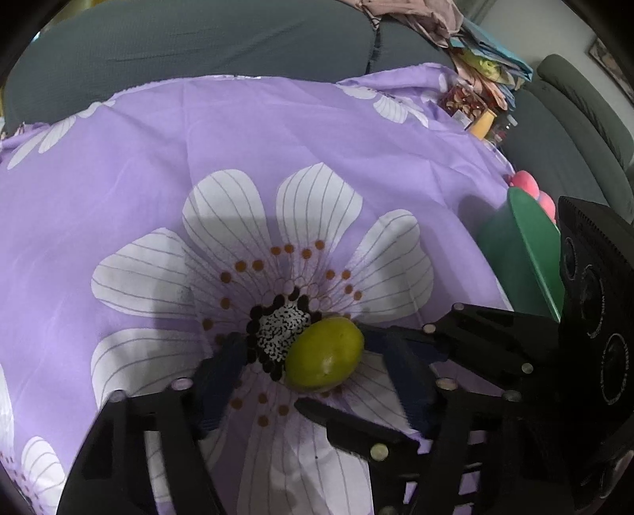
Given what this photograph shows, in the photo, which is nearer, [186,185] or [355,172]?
[186,185]

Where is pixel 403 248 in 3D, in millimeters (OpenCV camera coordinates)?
(61, -16, 164)

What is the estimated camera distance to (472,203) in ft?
0.902

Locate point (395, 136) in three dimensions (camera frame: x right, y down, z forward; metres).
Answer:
(0.111, -0.189, 0.292)

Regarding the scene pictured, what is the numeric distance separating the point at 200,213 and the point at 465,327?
0.171 m

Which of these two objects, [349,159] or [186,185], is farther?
[349,159]

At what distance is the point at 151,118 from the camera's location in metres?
0.179

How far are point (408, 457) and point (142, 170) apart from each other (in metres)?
0.231

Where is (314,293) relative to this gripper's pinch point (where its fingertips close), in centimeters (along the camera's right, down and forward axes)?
(-0.1, -2.2, 0.6)

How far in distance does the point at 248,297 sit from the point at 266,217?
2.03 inches

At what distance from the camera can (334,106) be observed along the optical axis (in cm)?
28.5

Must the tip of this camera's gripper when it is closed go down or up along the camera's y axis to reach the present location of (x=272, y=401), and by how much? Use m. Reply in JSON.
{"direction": "down", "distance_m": 0.037}

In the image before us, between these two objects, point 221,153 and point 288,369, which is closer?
point 288,369

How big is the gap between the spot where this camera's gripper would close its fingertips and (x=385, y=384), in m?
0.061

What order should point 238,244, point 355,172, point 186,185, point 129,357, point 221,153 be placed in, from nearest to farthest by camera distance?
point 129,357, point 238,244, point 186,185, point 221,153, point 355,172

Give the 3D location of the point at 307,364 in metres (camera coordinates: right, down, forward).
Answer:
(-0.004, 0.045, 0.110)

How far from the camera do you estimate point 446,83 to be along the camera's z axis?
406 millimetres

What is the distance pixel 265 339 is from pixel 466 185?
1.068 ft

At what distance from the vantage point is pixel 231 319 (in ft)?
0.376

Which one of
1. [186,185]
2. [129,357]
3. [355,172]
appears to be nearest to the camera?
[129,357]

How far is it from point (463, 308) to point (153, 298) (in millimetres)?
169

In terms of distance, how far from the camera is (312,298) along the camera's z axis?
0.136 metres

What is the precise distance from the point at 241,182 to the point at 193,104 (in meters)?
0.165

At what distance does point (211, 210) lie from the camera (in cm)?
13.7

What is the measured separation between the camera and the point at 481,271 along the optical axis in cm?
18.0

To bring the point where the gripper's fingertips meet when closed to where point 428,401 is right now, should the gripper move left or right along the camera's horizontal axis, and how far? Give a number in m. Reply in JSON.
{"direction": "right", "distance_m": 0.038}

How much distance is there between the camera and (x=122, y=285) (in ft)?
0.311
